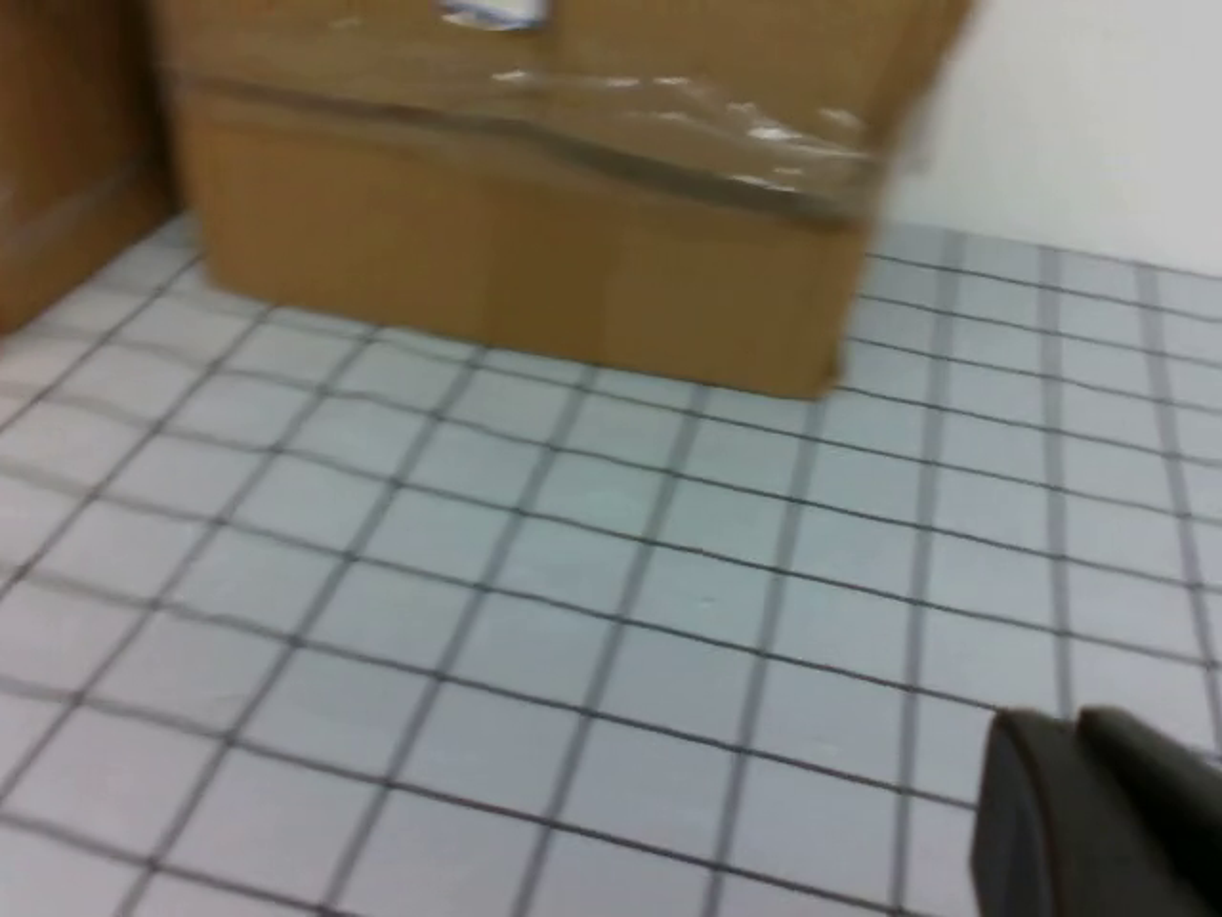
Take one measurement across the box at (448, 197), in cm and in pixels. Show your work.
True size ≈ 26.9 cm
Edge pixels: (189, 197), (873, 197)
Apparent size = 873 - 189 = 684 px
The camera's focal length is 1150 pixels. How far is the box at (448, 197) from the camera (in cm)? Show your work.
Distance = focal length * true size / apparent size = 1150 * 26.9 / 684 = 45.2 cm
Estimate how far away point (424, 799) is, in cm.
32.7
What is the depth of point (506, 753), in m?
0.34
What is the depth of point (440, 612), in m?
0.38
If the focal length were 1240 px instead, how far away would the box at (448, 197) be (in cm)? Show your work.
Distance = focal length * true size / apparent size = 1240 * 26.9 / 684 = 48.8 cm
